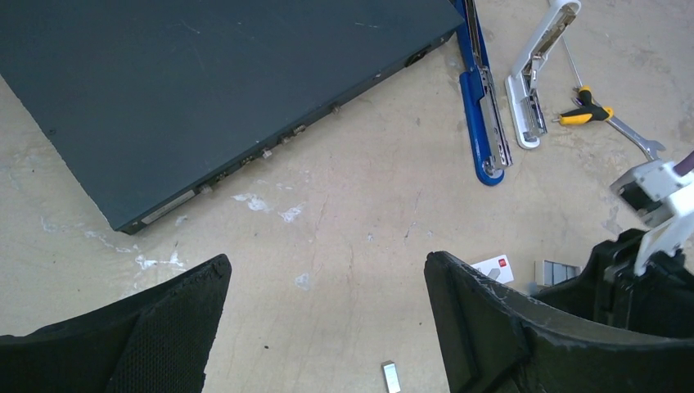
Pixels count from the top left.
In terms of distance to the camera, between the surface at (502, 223) and the surface at (285, 77) the larger belongs to the surface at (502, 223).
The surface at (141, 146) appears at a camera distance of 30.3 cm.
Measured in 3D, the distance from the surface at (141, 146) to the surface at (110, 276) is 12.0 cm.
Comparing how far the surface at (521, 201) and the surface at (287, 265) are from the camera, the farther is the surface at (521, 201).
The image puts the surface at (429, 328) at a depth of 37.3 cm.
The surface at (110, 276) has a depth from the camera of 31.3 cm.
Going straight from the surface at (287, 265) to the surface at (285, 77) covers 18.9 cm.
